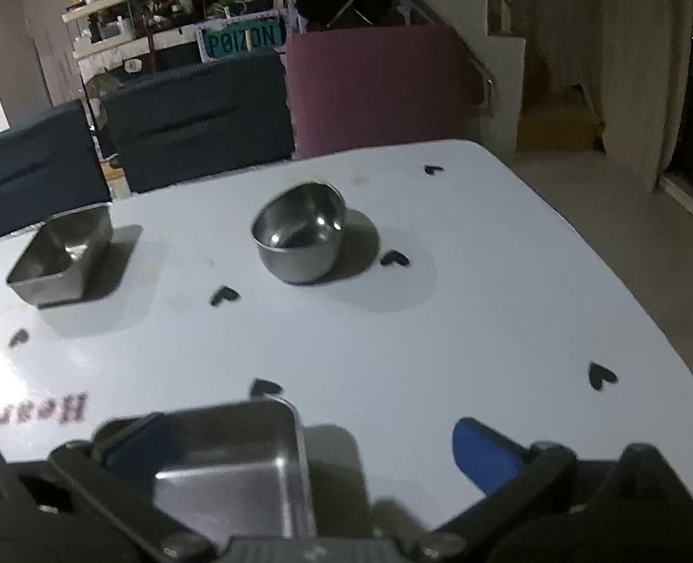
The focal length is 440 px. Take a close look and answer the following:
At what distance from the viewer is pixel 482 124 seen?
211.0 cm

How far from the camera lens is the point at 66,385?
311mm

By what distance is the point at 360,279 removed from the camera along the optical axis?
389 millimetres

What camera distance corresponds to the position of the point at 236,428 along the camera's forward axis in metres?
0.24

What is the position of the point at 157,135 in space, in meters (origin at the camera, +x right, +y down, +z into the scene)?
(-0.391, -0.317, 0.826)

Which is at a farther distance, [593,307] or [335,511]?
[593,307]

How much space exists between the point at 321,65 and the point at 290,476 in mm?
1689

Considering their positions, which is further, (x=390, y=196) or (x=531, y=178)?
(x=531, y=178)

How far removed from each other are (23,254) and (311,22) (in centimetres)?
165.0

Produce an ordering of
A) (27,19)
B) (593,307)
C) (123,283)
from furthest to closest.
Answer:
(27,19) → (123,283) → (593,307)

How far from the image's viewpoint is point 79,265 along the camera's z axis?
37.4 centimetres

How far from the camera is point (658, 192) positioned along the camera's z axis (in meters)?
1.91

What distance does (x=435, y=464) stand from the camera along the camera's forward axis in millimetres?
252

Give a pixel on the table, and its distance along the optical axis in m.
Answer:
(461, 331), 0.335 m

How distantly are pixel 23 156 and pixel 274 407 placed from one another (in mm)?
937

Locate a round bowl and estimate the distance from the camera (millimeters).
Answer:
(300, 232), 436 millimeters

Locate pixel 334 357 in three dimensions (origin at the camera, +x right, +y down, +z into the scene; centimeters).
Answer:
(-0.9, 5.7, 32.3)

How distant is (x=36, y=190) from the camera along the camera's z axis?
2.692 ft

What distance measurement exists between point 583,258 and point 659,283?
4.669 feet
